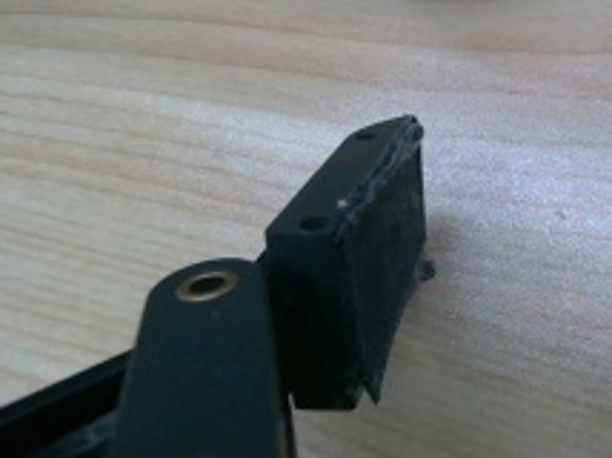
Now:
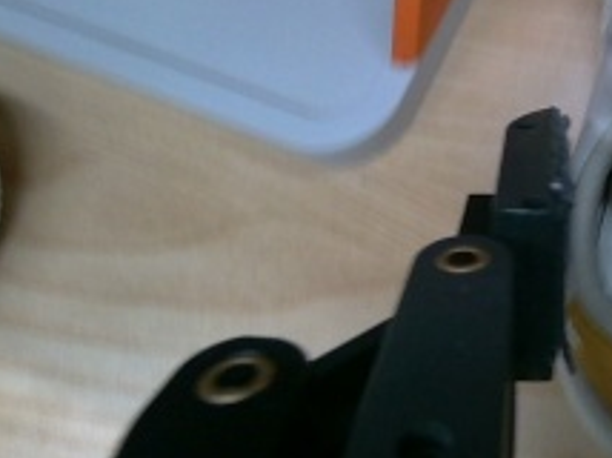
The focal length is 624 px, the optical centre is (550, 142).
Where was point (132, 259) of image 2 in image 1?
out of view
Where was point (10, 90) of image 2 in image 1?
out of view
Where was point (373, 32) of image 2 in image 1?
out of view
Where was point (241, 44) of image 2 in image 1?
out of view
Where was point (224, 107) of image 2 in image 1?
out of view
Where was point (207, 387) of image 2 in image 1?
on the gripper
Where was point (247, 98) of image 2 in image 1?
out of view
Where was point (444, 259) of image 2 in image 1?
on the gripper
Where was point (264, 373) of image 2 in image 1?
on the gripper
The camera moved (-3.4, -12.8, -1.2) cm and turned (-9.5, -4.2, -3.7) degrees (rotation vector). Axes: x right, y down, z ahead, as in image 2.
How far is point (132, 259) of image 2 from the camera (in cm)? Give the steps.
Same point in image 1: out of view, so can't triangulate
Depth by eye ≈ 16.1 cm
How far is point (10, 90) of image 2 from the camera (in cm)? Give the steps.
Same point in image 1: out of view, so can't triangulate
Depth by eye ≈ 17.9 cm
